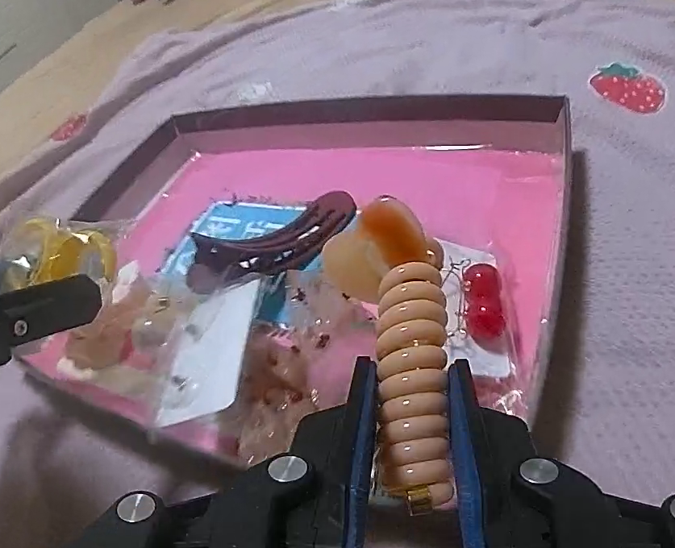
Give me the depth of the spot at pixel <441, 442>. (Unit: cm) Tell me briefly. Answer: 10.9 cm or so.
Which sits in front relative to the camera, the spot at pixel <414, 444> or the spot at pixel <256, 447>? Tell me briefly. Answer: Closer: the spot at pixel <414, 444>
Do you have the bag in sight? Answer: yep
